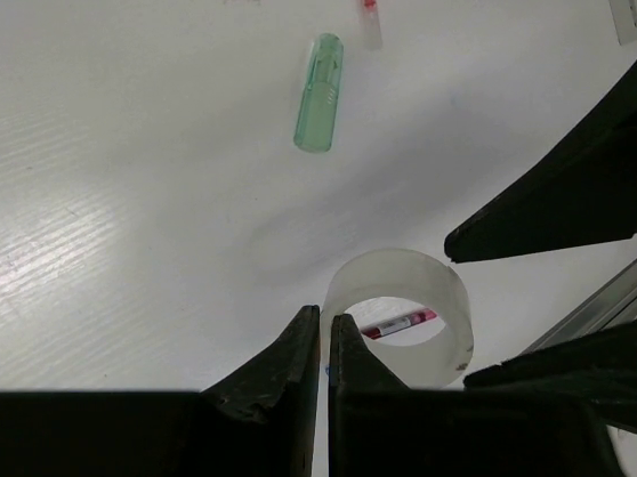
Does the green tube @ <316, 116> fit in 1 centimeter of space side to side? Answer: no
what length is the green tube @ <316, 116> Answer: around 9 centimeters
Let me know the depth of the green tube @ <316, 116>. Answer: around 32 centimeters
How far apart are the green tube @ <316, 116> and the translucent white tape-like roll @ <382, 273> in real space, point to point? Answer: around 22 centimeters
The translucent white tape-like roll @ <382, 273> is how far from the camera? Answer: around 14 centimeters
